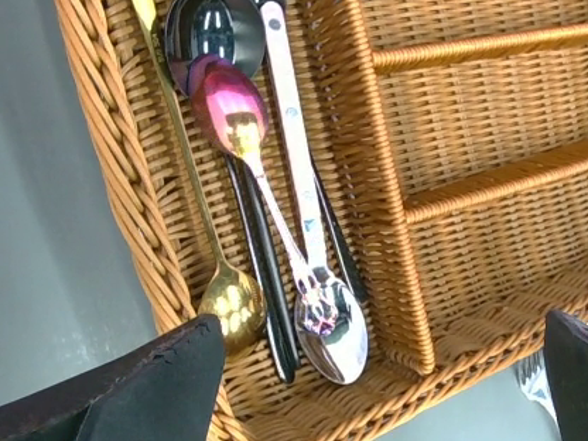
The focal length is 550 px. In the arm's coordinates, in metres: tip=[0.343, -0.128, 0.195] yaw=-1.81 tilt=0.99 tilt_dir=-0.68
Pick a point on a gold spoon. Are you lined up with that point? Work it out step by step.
Gold spoon: at (233, 297)
Spot straight below the gripper: (219, 289)
Error right in the picture ≈ 0.007 m
Error up in the picture ≈ -0.004 m
Picture right, in the arm's axes = (cos(yaw), sin(yaw)) = (cos(-1.81), sin(-1.81)) = (-0.237, -0.972)
Picture up, in the arm's axes = (-sin(yaw), cos(yaw)) = (0.972, -0.237)
Move = error right × picture right + error up × picture up = 0.007 × (-0.237, -0.972) + (-0.004) × (0.972, -0.237) = (-0.006, -0.006) m
Goal = tip + move = (0.343, -0.128) + (-0.006, -0.006) = (0.337, -0.134) m
Length of the move = √((-0.006)² + (-0.006)²) = 0.008 m
Lined up (within 0.02 m)? 0.008 < 0.02, so yes
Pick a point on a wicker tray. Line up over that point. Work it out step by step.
Wicker tray: at (494, 109)
Spot straight below the gripper: (219, 289)
Error right in the picture ≈ 0.198 m
Error up in the picture ≈ 0.119 m
Picture right, in the arm's axes = (cos(yaw), sin(yaw)) = (cos(-1.81), sin(-1.81)) = (-0.237, -0.972)
Picture up, in the arm's axes = (-sin(yaw), cos(yaw)) = (0.972, -0.237)
Move = error right × picture right + error up × picture up = 0.198 × (-0.237, -0.972) + 0.119 × (0.972, -0.237) = (0.069, -0.221) m
Goal = tip + move = (0.343, -0.128) + (0.069, -0.221) = (0.412, -0.349) m
Length of the move = √(0.069² + (-0.221)²) = 0.232 m
Lined up already (within 0.02 m)? 0.232 ≥ 0.02, so no
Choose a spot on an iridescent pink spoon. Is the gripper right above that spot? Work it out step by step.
Iridescent pink spoon: at (231, 109)
Spot straight below the gripper: (219, 289)
Error right in the picture ≈ -0.001 m
Error up in the picture ≈ 0.087 m
Picture right, in the arm's axes = (cos(yaw), sin(yaw)) = (cos(-1.81), sin(-1.81)) = (-0.237, -0.972)
Picture up, in the arm's axes = (-sin(yaw), cos(yaw)) = (0.972, -0.237)
Move = error right × picture right + error up × picture up = -0.001 × (-0.237, -0.972) + 0.087 × (0.972, -0.237) = (0.085, -0.020) m
Goal = tip + move = (0.343, -0.128) + (0.085, -0.020) = (0.428, -0.148) m
Length of the move = √(0.085² + (-0.020)²) = 0.087 m
Lined up (within 0.02 m)? 0.087 ≥ 0.02, so no
